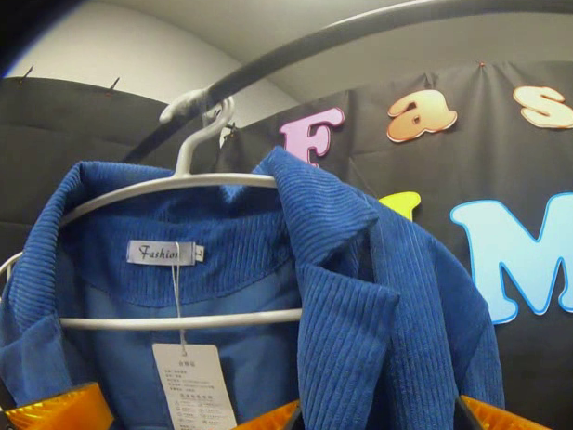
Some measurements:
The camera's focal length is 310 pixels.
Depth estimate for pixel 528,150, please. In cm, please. 54.7 centimeters
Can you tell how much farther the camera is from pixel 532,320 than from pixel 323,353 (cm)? 29.4 centimeters
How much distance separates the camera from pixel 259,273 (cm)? 18.9 centimeters
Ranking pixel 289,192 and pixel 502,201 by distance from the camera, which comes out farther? Pixel 502,201
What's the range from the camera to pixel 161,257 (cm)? 18.5 centimeters
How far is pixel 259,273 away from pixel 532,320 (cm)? 56.3 centimeters
